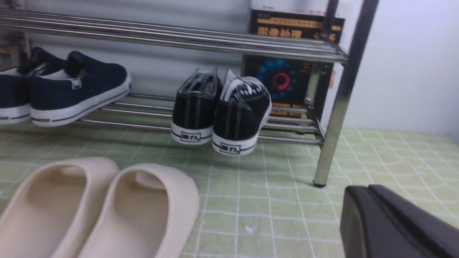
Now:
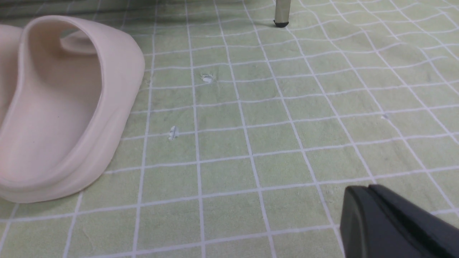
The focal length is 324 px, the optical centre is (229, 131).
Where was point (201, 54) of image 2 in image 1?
[247, 202]
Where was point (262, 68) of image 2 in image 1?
[299, 227]
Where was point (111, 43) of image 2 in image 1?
[179, 191]
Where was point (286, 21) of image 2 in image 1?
[324, 183]
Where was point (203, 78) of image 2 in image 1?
[246, 227]
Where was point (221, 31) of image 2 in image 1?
[266, 182]
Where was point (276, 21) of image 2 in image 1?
[315, 182]
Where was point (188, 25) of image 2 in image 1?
[238, 173]
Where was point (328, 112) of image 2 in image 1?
out of view
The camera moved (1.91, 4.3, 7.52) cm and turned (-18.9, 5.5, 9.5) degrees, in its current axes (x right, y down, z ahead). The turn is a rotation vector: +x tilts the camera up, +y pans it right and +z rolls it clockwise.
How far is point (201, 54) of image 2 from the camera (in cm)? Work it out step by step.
In image 1: (247, 202)
Lens distortion: small
Without the rotation = (247, 202) rotated by (18.9, -5.5, -9.5) degrees = (218, 93)
Disparity in y = 93 - 54 = 39 px
Pixels from centre = 93 - 131 = -38 px
Depth = (focal length * move down - pixels from centre * move ahead) / disparity = (324 * 4.3 - (-38) * 7.52) / 39 = (1393.2 - (-285.76)) / 39 = 1678.96 / 39 = 43.1 cm
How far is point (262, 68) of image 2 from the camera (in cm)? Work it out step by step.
In image 1: (299, 227)
Lens distortion: small
Without the rotation = (299, 227) rotated by (18.9, -5.5, -9.5) degrees = (270, 108)
Disparity in y = 108 - 68 = 40 px
Pixels from centre = 108 - 131 = -23 px
Depth = (focal length * move down - pixels from centre * move ahead) / disparity = (324 * 4.3 - (-23) * 7.52) / 40 = (1393.2 - (-172.96)) / 40 = 1566.16 / 40 = 39.2 cm
